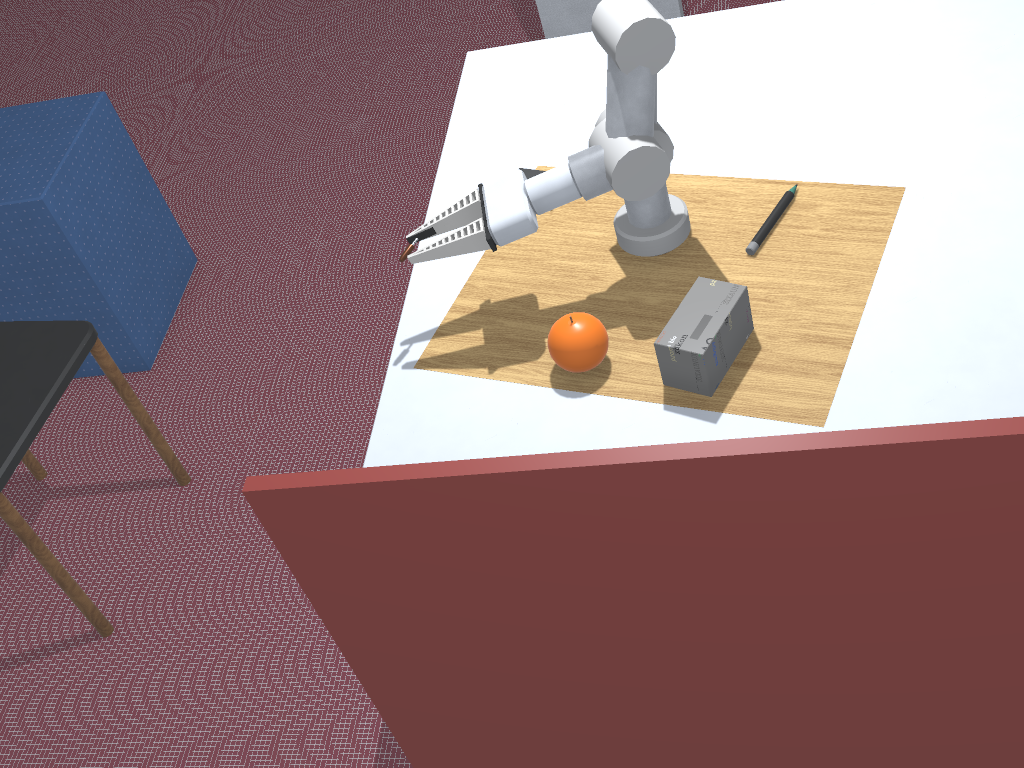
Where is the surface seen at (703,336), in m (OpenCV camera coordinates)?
(0.225, -0.056, 1.502)

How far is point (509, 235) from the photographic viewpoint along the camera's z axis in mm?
1597

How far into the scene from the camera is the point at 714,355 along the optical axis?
151.0 cm

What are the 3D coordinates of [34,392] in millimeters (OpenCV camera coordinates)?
(-876, 16, 2349)

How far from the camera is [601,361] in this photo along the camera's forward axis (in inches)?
62.92

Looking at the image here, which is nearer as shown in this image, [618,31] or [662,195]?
[618,31]

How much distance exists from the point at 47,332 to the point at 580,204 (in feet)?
3.87

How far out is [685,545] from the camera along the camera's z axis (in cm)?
128.3

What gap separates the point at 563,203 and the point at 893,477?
0.61 meters

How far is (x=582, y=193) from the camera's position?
159.6cm

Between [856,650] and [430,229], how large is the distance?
0.74 metres

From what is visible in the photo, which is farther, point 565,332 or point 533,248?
point 533,248

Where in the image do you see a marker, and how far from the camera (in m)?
(771, 221), 1.708 m

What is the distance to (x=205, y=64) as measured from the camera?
160.95 inches

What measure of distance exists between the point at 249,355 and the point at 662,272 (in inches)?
60.51

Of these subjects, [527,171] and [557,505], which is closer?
[557,505]

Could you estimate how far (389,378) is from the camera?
1.70 meters

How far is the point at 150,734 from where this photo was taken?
2.32m
